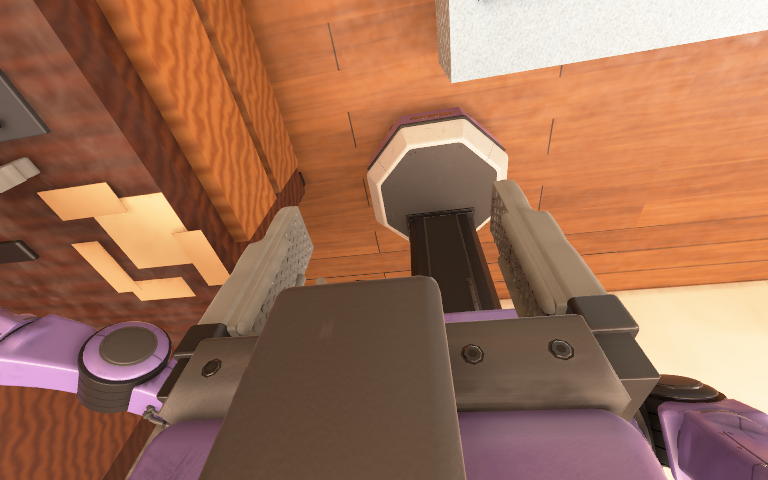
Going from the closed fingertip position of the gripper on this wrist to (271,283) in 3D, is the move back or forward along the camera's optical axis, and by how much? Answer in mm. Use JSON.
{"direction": "back", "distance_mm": 42}

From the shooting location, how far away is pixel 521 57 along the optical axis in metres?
0.59

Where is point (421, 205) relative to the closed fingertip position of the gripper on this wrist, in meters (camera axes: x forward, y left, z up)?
(0.954, -0.130, 0.113)

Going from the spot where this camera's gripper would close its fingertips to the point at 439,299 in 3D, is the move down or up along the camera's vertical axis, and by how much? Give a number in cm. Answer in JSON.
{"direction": "down", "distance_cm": 2.2}

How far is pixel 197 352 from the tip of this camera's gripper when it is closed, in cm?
10.4

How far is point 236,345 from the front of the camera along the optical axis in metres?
0.08

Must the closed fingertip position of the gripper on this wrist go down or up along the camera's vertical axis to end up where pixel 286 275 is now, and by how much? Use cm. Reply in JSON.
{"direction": "down", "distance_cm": 2.7}

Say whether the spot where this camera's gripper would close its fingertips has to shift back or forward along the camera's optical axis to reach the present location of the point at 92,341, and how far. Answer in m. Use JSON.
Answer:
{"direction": "forward", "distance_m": 0.218}

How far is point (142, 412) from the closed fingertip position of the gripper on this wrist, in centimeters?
45.8

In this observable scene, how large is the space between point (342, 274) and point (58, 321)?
1317mm

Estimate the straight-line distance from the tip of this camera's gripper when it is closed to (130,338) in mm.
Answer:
427

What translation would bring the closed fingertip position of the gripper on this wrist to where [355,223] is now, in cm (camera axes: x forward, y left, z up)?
(131.9, 14.3, 6.8)

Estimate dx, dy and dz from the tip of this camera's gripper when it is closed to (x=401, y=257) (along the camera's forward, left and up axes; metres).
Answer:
(1.436, -0.085, -0.102)

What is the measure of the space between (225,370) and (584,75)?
53.62 inches

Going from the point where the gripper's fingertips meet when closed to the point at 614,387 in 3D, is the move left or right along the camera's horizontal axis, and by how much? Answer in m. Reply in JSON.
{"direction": "right", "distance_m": 0.036}

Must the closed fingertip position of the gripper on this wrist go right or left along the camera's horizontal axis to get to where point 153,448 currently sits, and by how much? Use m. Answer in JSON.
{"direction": "left", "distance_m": 0.051}

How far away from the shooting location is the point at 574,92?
1091 millimetres

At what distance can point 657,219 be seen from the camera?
1.39m

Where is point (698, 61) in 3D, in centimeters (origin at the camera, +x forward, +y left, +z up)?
(101.8, -104.1, 59.1)

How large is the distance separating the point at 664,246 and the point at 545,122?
933 mm
